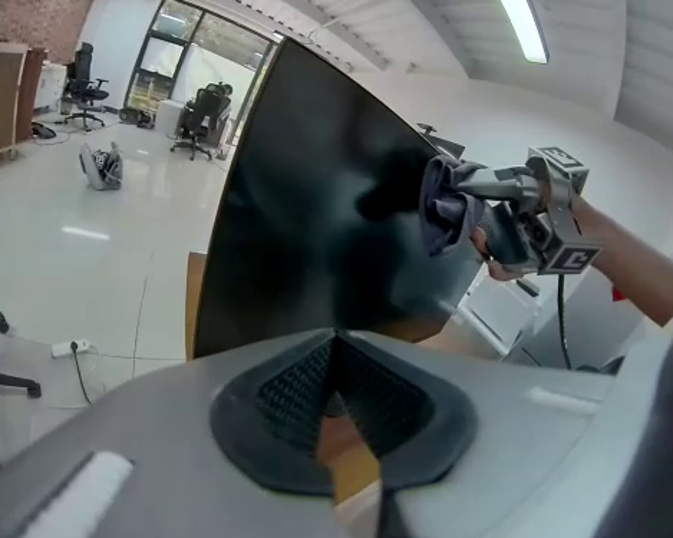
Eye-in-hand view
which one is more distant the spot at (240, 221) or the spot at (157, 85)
the spot at (157, 85)
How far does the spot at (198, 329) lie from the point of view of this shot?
156 mm
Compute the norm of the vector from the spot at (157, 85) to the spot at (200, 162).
2477 mm
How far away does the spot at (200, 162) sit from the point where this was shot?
2541 mm
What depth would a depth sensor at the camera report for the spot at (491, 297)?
921 mm
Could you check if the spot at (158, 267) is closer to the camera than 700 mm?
no
